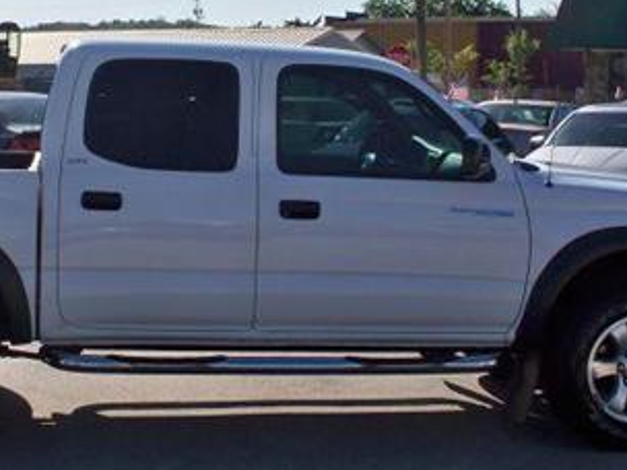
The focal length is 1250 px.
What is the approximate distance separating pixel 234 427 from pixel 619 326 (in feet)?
6.34

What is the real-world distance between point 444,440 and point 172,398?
1524mm

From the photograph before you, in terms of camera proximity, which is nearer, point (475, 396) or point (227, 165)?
point (227, 165)

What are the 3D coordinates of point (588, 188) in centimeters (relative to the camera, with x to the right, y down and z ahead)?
(129, -22, 604)

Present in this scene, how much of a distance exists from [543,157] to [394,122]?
9159 mm

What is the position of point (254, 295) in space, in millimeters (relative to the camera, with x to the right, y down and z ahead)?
(-268, 275, 5707)

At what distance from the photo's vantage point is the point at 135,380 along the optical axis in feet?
23.8

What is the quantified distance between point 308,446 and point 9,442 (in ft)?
4.71

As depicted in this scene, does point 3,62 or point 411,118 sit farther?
point 3,62

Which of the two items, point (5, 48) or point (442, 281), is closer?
point (442, 281)

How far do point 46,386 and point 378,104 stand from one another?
263 cm

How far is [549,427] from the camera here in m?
6.52

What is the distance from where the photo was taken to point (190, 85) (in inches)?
227

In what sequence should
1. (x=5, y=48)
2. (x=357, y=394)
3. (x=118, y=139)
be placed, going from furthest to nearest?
(x=5, y=48) > (x=357, y=394) > (x=118, y=139)

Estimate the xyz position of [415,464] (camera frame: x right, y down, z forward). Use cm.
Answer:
(46, 104, 585)

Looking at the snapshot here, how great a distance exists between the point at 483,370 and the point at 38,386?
2.57 m

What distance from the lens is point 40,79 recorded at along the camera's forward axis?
42326 millimetres

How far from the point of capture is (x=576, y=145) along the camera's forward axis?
14.6m

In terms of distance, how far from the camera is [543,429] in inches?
255

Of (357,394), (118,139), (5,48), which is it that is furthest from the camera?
(5,48)

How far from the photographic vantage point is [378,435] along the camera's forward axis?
6317 mm

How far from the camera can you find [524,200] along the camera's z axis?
592 cm

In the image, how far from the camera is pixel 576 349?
5.98 metres
